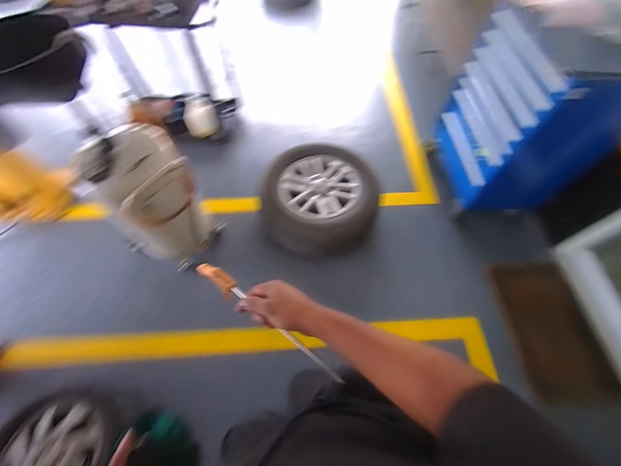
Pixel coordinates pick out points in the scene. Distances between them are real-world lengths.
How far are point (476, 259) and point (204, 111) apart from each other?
2.199 meters

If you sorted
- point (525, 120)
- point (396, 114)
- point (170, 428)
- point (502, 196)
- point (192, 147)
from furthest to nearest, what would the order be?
point (396, 114)
point (192, 147)
point (502, 196)
point (525, 120)
point (170, 428)

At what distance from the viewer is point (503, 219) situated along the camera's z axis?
5.571ft

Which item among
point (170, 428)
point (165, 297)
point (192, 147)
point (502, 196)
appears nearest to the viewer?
point (170, 428)

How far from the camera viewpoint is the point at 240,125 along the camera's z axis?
2.153 m

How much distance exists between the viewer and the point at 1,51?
873 millimetres

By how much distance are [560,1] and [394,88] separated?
1.289 meters

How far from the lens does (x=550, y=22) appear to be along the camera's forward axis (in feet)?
3.997

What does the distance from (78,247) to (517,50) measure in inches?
110.94

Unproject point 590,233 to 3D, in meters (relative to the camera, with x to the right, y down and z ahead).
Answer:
(1.591, 0.001, 1.530)

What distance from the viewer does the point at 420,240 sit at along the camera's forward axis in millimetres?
2048

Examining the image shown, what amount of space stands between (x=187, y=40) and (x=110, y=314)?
7.183 feet

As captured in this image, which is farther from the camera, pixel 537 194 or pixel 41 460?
pixel 537 194

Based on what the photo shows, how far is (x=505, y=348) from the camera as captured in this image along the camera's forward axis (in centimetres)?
177.9

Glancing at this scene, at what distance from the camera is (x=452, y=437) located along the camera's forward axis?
0.818m

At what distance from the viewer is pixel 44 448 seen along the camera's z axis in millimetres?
1072

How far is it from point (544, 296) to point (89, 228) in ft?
9.831

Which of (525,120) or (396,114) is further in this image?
(396,114)

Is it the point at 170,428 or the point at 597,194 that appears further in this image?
the point at 597,194

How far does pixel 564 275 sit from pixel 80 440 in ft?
8.512

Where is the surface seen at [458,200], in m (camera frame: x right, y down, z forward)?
(0.943, -0.209, 1.718)

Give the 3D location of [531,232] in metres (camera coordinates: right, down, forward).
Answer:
(1.364, -0.005, 1.662)

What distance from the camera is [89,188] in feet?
3.365
